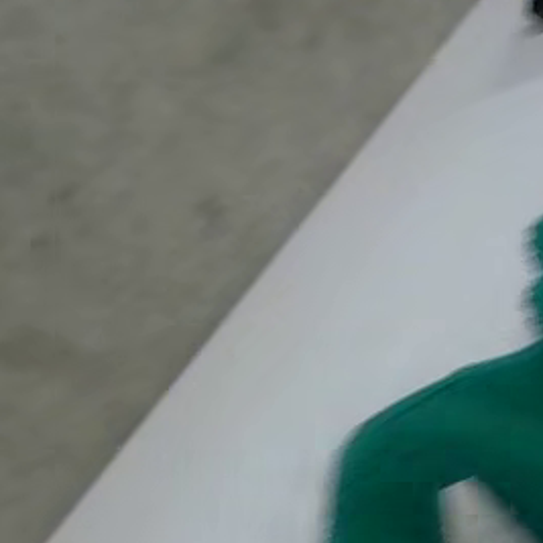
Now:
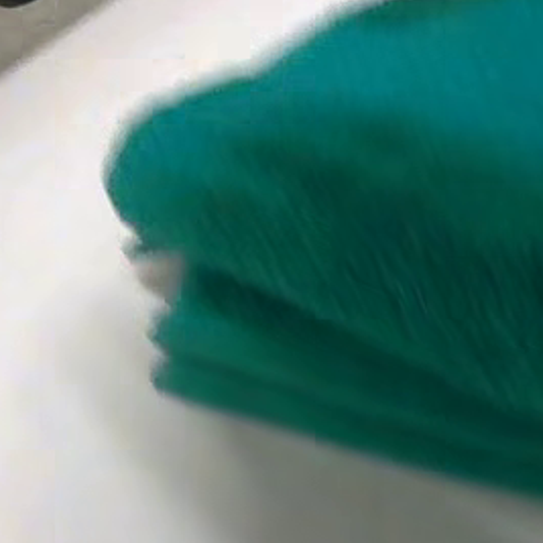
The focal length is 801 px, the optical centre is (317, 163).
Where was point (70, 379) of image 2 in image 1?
out of view
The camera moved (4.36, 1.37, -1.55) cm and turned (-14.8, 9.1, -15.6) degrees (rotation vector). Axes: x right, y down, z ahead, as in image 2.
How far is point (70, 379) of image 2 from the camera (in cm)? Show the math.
Match in image 1: out of view, so can't triangulate
Estimated depth ≈ 28.1 cm
